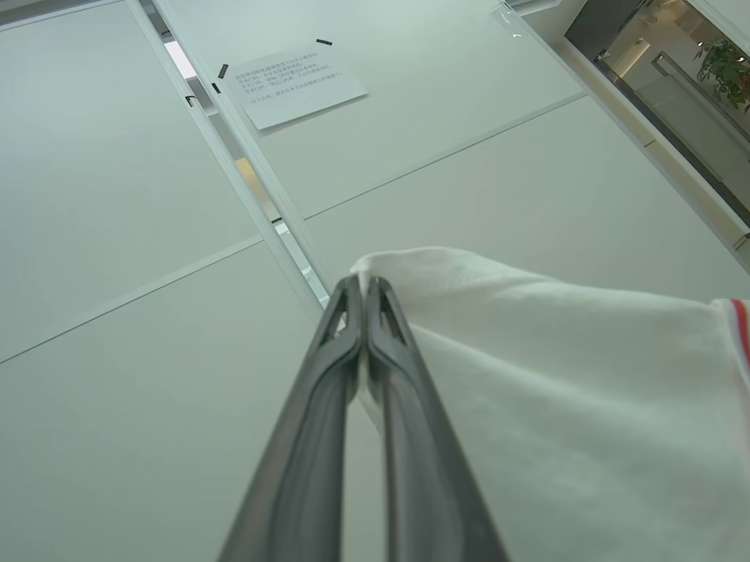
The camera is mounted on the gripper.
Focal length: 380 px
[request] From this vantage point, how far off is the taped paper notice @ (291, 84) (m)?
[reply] Looks like 0.747 m.
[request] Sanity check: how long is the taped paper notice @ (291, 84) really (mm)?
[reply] Somewhere around 245 mm.
